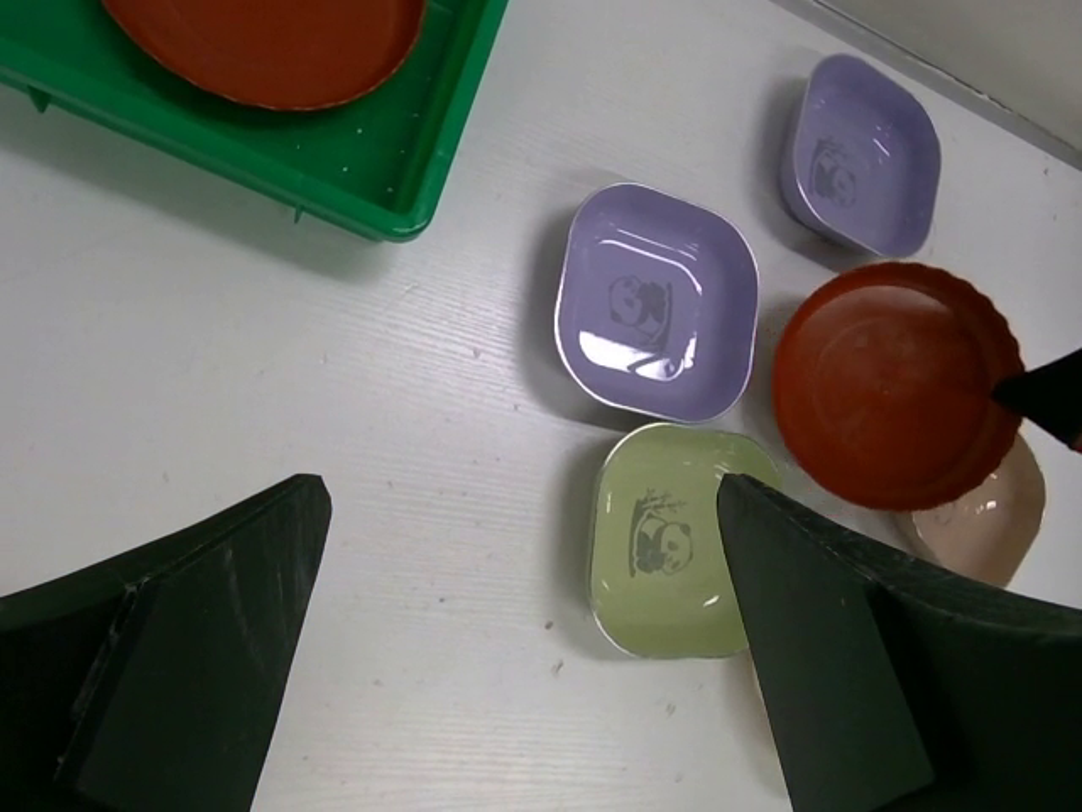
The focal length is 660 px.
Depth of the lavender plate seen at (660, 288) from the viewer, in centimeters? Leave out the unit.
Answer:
45.4
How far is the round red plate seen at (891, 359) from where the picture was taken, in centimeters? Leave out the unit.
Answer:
46.6
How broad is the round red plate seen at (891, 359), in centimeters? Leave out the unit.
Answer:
15.2
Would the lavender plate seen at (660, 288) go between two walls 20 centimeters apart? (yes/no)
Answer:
yes
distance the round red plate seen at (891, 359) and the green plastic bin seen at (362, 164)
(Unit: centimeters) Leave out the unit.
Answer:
37.6
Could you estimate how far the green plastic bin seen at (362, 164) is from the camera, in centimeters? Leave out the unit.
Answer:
38.1
